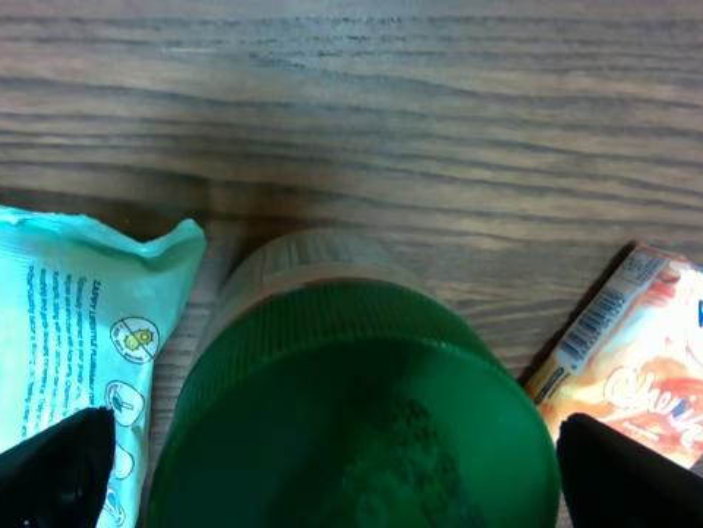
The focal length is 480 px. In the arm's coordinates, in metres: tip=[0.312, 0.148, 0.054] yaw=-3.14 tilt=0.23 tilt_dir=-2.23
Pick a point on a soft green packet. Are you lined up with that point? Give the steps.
Soft green packet: at (31, 302)
Where the gripper would land: (312, 325)
Offset right in the picture ≈ -0.072 m
Offset up in the picture ≈ 0.018 m
Picture right, in the arm's axes = (cos(yaw), sin(yaw)) = (cos(-3.14), sin(-3.14)) = (-1.000, -0.002)
Picture up, in the arm's axes = (-sin(yaw), cos(yaw)) = (0.002, -1.000)
Move = offset right × picture right + offset up × picture up = -0.072 × (-1.000, -0.002) + 0.018 × (0.002, -1.000) = (0.072, -0.018) m
Target = tip + move = (0.312, 0.148) + (0.072, -0.018) = (0.384, 0.130) m
Length of the move = √(0.072² + (-0.018)²) = 0.074 m
Lined up (within 0.02 m)? 0.074 ≥ 0.02, so no
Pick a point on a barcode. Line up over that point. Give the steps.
Barcode: at (598, 317)
Where the gripper would land: (312, 325)
Offset right in the picture ≈ 0.090 m
Offset up in the picture ≈ 0.003 m
Picture right, in the arm's axes = (cos(yaw), sin(yaw)) = (cos(-3.14), sin(-3.14)) = (-1.000, -0.002)
Picture up, in the arm's axes = (-sin(yaw), cos(yaw)) = (0.002, -1.000)
Move = offset right × picture right + offset up × picture up = 0.090 × (-1.000, -0.002) + 0.003 × (0.002, -1.000) = (-0.090, -0.003) m
Target = tip + move = (0.312, 0.148) + (-0.090, -0.003) = (0.222, 0.145) m
Length of the move = √((-0.090)² + (-0.003)²) = 0.090 m
Lined up to begin with (within 0.02 m)? 0.090 ≥ 0.02, so no
